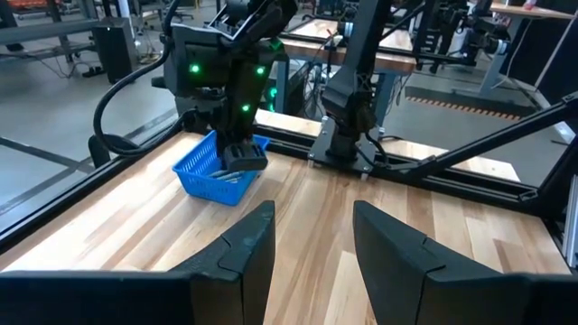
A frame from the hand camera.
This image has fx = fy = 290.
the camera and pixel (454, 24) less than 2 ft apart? no
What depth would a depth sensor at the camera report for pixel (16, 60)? about 10.7 ft
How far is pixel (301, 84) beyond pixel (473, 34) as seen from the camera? about 2.5 ft
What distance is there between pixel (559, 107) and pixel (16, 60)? about 15.1 ft
